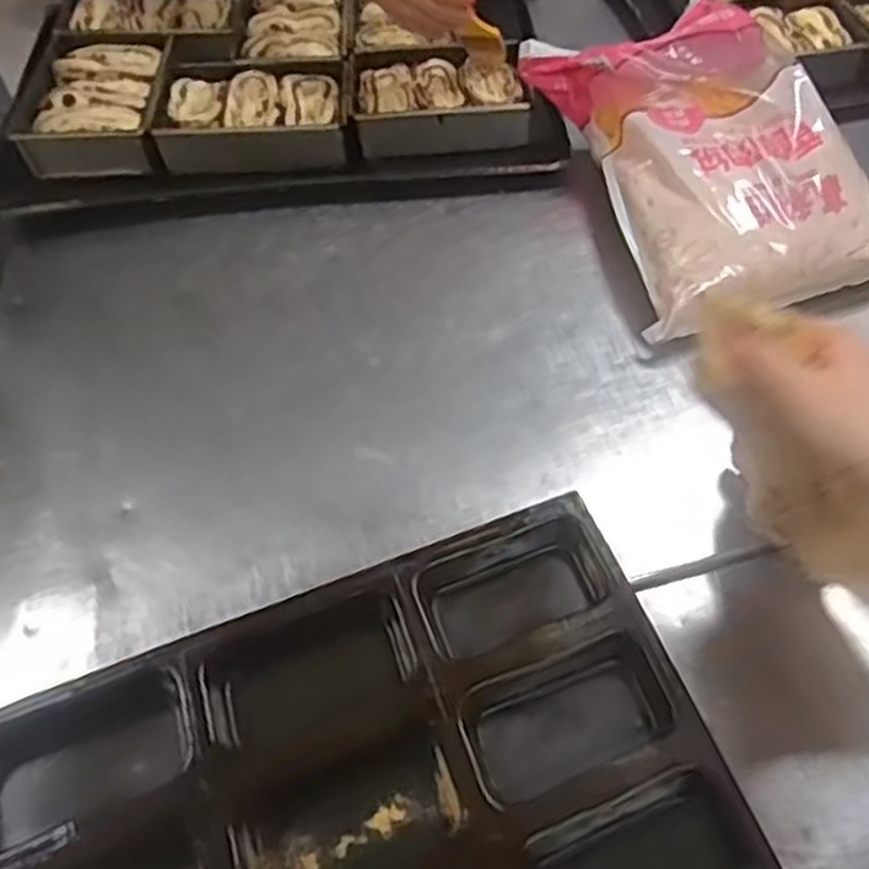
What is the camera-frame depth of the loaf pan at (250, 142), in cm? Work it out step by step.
Edges: (152, 129), (345, 129)
Physical size parallel to the image plane: about 20.9 cm
Size in the image = 345 - 152 = 193 px
Focal length: about 870 px
Depth = focal length * physical size / size in the image = 870 * 20.9 / 193 = 94.2 cm
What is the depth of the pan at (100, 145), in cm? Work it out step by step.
Edges: (9, 115), (155, 115)
Physical size parallel to the image plane: about 15.8 cm
Size in the image = 155 - 9 = 146 px
Depth = focal length * physical size / size in the image = 870 * 15.8 / 146 = 94.2 cm
